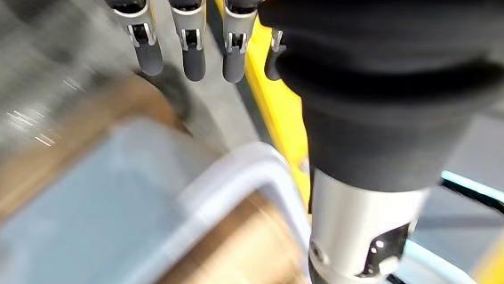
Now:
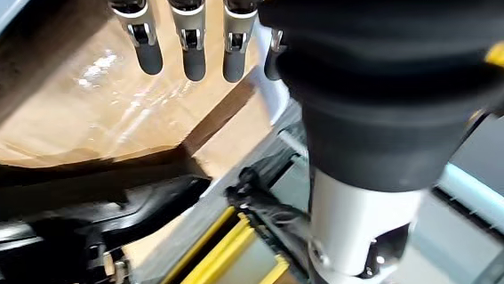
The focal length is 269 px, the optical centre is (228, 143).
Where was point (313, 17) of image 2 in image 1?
on the gripper
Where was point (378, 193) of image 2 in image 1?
on the gripper
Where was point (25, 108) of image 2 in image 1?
out of view
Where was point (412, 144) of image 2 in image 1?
on the gripper
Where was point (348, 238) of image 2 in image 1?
on the gripper
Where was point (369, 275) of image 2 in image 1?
on the gripper
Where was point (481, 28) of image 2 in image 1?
on the gripper
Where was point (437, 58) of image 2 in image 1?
on the gripper
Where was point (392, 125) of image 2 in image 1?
on the gripper
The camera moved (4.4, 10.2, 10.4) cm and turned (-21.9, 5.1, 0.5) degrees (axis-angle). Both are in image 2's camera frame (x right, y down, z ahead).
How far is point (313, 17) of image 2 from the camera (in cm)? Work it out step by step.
Match in image 1: it moves with the camera, so can't triangulate
Depth by eye ≈ 5.5 cm
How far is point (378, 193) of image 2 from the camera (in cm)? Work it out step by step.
Match in image 1: it moves with the camera, so can't triangulate
Depth by eye ≈ 7.2 cm
